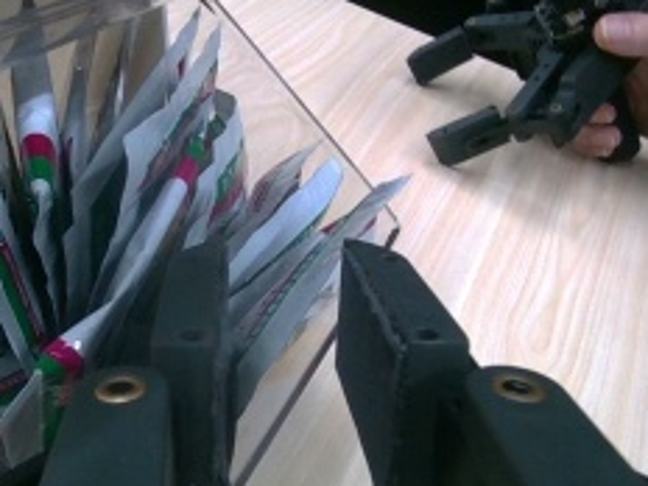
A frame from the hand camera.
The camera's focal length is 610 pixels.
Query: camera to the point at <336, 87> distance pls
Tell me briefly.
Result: 405 millimetres, roughly.
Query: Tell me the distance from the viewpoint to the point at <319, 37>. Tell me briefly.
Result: 451 millimetres or so.
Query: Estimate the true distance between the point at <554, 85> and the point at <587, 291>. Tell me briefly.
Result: Somewhere around 111 millimetres.
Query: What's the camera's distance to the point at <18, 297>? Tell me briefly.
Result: About 114 millimetres.
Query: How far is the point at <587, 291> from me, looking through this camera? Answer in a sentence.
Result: It's 319 millimetres away.
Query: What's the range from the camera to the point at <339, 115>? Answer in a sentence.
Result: The point at <339, 115> sits about 382 millimetres away.
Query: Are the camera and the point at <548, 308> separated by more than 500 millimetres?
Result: No
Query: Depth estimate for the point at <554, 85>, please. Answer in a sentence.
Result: The camera is 345 millimetres from the point at <554, 85>.
